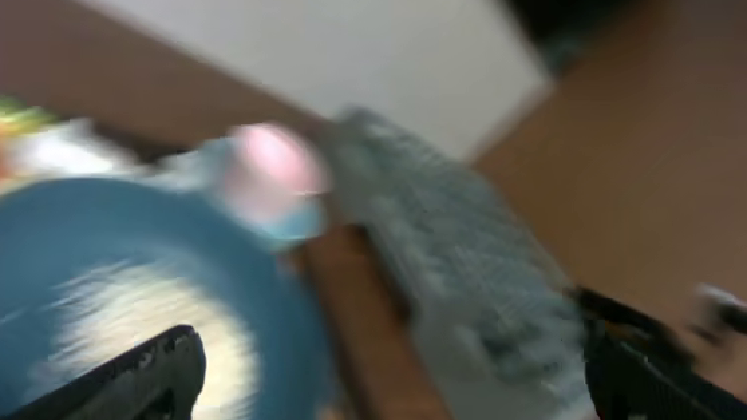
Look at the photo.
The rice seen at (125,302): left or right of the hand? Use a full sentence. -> Relative to the gripper, the rice seen at (125,302) is on the left.
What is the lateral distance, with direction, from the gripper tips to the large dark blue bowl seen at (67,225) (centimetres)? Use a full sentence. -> The TCP must translate sideways to align with the large dark blue bowl seen at (67,225), by 20cm left.
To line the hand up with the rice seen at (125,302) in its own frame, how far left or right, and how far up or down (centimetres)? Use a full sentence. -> In the end effector's frame, pointing the fingers straight at the rice seen at (125,302) calls for a shift of 16cm left and 10cm down.
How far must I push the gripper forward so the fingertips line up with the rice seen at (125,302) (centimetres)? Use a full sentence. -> The fingertips would draw level with the rice seen at (125,302) after a forward move of 14cm.
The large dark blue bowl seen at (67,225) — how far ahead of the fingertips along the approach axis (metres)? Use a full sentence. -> Along the gripper's pointing direction, the large dark blue bowl seen at (67,225) lies ahead of the fingertips by 0.16m.
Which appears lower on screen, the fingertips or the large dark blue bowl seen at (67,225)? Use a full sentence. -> In the image, the fingertips appear lower than the large dark blue bowl seen at (67,225).
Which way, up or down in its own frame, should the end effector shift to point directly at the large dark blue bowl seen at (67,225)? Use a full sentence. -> In the gripper's frame, the vertical direction toward the large dark blue bowl seen at (67,225) is down.
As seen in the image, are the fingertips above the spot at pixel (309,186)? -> No.
